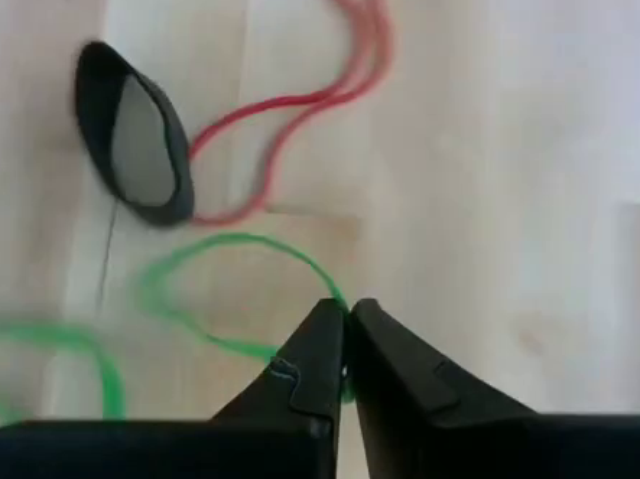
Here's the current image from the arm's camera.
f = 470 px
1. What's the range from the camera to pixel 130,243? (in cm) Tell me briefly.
Estimated at 14.2cm.
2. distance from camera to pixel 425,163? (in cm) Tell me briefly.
It's roughly 15.7cm from the lens.
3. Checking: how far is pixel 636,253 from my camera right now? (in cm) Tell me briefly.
Looks like 15.9cm.
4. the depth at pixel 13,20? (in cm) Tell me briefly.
Looks like 15.0cm.
